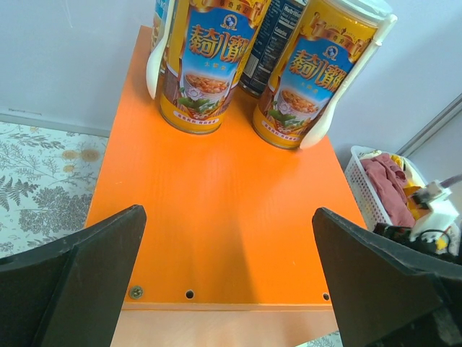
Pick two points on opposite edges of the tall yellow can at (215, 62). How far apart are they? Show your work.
Physical span: about 6.2 cm
Edge pixels: (167, 53), (242, 68)
Apparent span = sqrt((242 - 167)^2 + (68 - 53)^2) = 76 px
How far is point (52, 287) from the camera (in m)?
0.077
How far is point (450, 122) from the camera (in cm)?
79.8
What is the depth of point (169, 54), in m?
0.225
